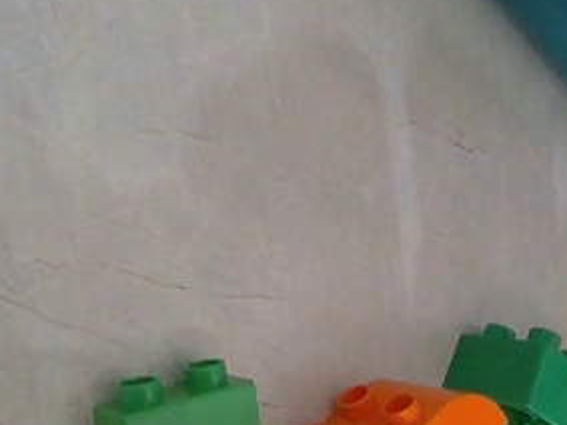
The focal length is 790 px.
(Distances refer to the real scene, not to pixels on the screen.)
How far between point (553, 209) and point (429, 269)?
0.206 feet

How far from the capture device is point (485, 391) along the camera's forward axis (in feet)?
0.703

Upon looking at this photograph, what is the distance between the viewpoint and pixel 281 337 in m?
0.194

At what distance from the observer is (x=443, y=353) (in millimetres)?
227

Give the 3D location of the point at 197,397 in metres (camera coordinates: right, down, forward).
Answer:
(-0.018, 0.039, 0.162)

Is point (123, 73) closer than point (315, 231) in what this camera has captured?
Yes

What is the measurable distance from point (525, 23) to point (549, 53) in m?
0.015

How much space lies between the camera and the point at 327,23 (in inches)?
8.16

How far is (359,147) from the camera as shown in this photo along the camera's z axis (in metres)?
0.212

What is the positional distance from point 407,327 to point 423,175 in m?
0.044

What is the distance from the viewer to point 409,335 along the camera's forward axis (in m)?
0.219

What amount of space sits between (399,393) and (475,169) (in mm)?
81

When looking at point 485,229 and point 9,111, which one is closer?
point 9,111

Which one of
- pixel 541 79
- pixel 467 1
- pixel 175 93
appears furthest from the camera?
pixel 541 79

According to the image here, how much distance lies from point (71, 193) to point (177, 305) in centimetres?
3.4

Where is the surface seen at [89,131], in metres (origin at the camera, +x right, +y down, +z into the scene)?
(-0.040, -0.017, 0.168)

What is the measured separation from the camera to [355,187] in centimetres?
21.0

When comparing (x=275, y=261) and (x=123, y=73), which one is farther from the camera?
(x=275, y=261)

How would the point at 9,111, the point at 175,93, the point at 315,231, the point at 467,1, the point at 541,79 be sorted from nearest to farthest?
1. the point at 9,111
2. the point at 175,93
3. the point at 315,231
4. the point at 467,1
5. the point at 541,79

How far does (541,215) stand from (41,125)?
0.165m

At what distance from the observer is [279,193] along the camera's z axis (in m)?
0.196

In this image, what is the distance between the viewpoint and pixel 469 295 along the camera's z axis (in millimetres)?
235

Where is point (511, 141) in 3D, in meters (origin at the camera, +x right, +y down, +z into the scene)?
(0.072, -0.022, 0.249)
